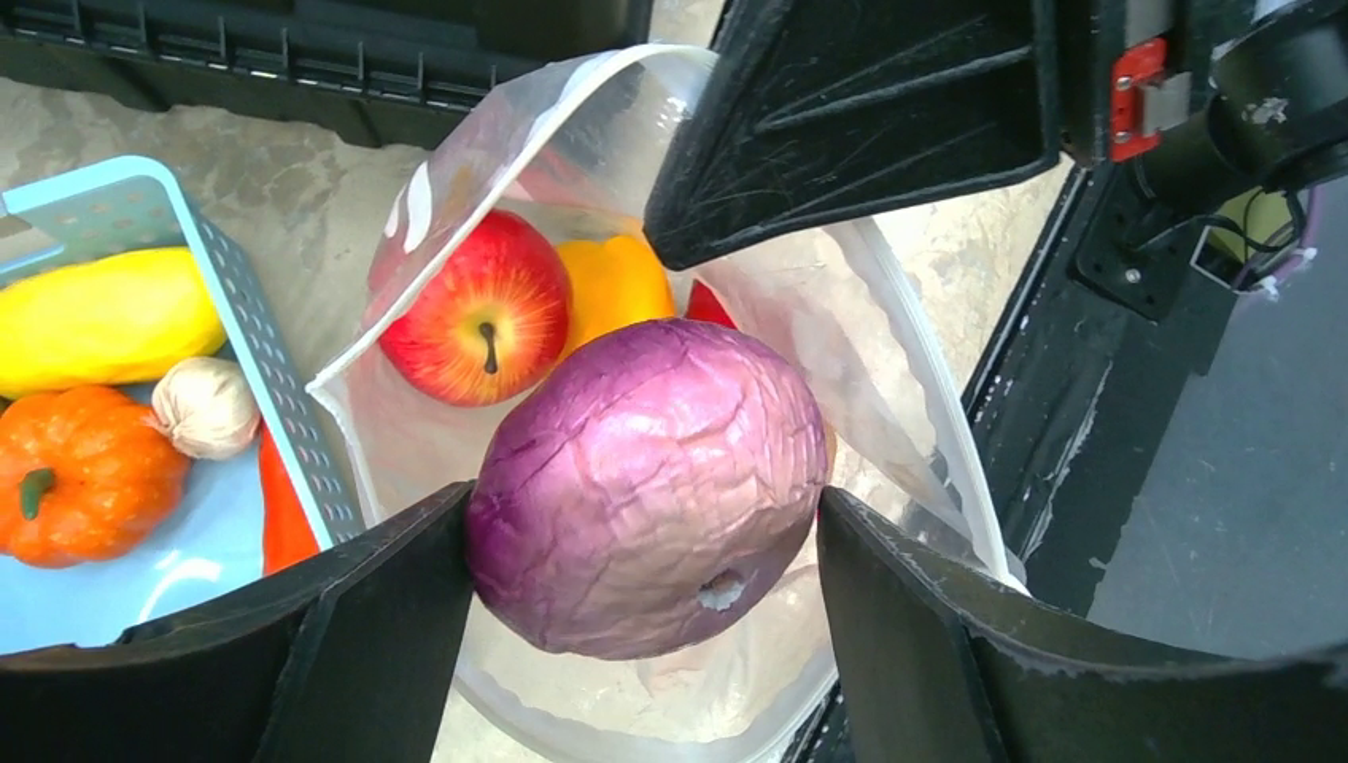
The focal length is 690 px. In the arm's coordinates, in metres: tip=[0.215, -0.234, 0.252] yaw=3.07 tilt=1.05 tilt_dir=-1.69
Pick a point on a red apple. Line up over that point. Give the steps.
Red apple: at (479, 307)
Where the gripper would land: (649, 497)
Gap right in the picture ≈ -0.056 m
Gap up in the picture ≈ 0.069 m
Picture right, in the arm's axes = (cos(yaw), sin(yaw)) = (cos(3.07), sin(3.07)) = (-0.997, 0.072)
Picture up, in the arm's axes = (-sin(yaw), cos(yaw)) = (-0.072, -0.997)
Move = gap right * picture right + gap up * picture up = -0.056 * (-0.997, 0.072) + 0.069 * (-0.072, -0.997) = (0.051, -0.073) m
New position = tip + move = (0.215, -0.234) + (0.051, -0.073) = (0.266, -0.307) m
Distance to move = sqrt(0.051^2 + (-0.073)^2) = 0.089 m
Lined up to begin with (within 0.02 m)? 0.089 >= 0.02, so no
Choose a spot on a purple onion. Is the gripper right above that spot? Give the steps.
Purple onion: at (649, 485)
Where the gripper would land: (649, 497)
Gap right in the picture ≈ -0.001 m
Gap up in the picture ≈ 0.001 m
Picture right, in the arm's axes = (cos(yaw), sin(yaw)) = (cos(3.07), sin(3.07)) = (-0.997, 0.072)
Picture up, in the arm's axes = (-sin(yaw), cos(yaw)) = (-0.072, -0.997)
Move = gap right * picture right + gap up * picture up = -0.001 * (-0.997, 0.072) + 0.001 * (-0.072, -0.997) = (0.001, -0.001) m
New position = tip + move = (0.215, -0.234) + (0.001, -0.001) = (0.216, -0.235) m
Distance to move = sqrt(0.001^2 + (-0.001)^2) = 0.001 m
Lined up (within 0.02 m)? 0.001 < 0.02, so yes
